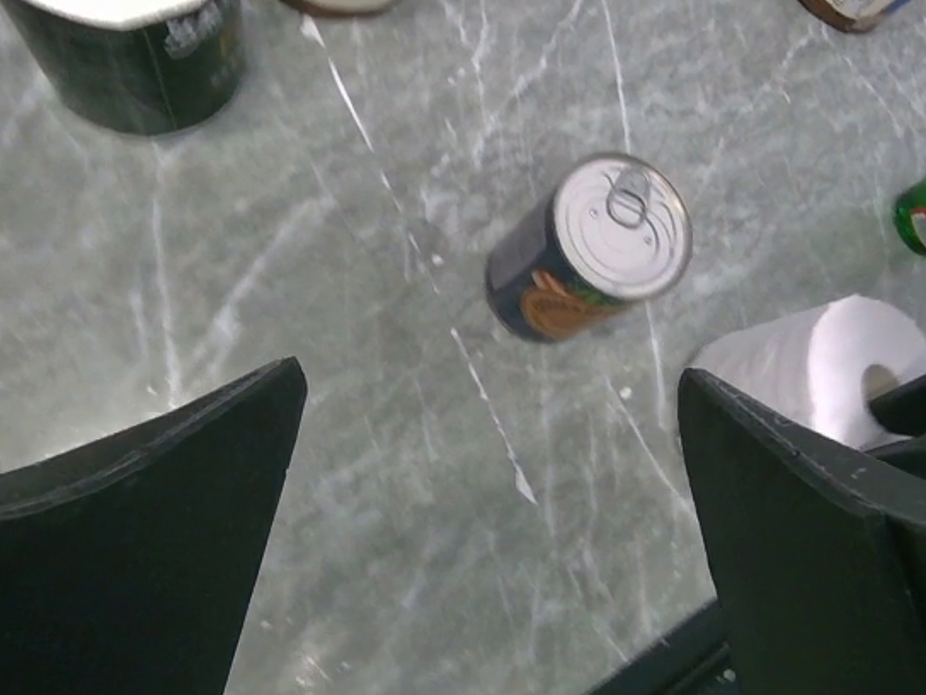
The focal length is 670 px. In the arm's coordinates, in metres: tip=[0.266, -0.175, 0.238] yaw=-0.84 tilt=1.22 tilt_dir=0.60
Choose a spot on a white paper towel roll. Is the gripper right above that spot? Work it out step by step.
White paper towel roll: at (816, 363)
Going straight down, the gripper lands at: (354, 459)
Error right in the picture ~ 0.216 m
Error up in the picture ~ 0.049 m
Picture right, in the arm's axes = (cos(yaw), sin(yaw)) = (cos(-0.84), sin(-0.84)) = (0.667, -0.745)
Picture up, in the arm's axes = (-sin(yaw), cos(yaw)) = (0.745, 0.667)
Move = error right * picture right + error up * picture up = 0.216 * (0.667, -0.745) + 0.049 * (0.745, 0.667) = (0.181, -0.128) m
New position = tip + move = (0.266, -0.175) + (0.181, -0.128) = (0.447, -0.303) m
Length of the move = sqrt(0.181**2 + (-0.128)**2) = 0.222 m
Lined up (within 0.02 m)? 0.222 >= 0.02, so no
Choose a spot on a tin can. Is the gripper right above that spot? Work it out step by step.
Tin can: at (608, 244)
Going straight down, the gripper lands at: (354, 459)
Error right in the picture ~ 0.095 m
Error up in the picture ~ 0.094 m
Picture right, in the arm's axes = (cos(yaw), sin(yaw)) = (cos(-0.84), sin(-0.84)) = (0.667, -0.745)
Picture up, in the arm's axes = (-sin(yaw), cos(yaw)) = (0.745, 0.667)
Move = error right * picture right + error up * picture up = 0.095 * (0.667, -0.745) + 0.094 * (0.745, 0.667) = (0.133, -0.008) m
New position = tip + move = (0.266, -0.175) + (0.133, -0.008) = (0.399, -0.183) m
Length of the move = sqrt(0.133**2 + (-0.008)**2) = 0.133 m
Lined up (within 0.02 m)? 0.133 >= 0.02, so no
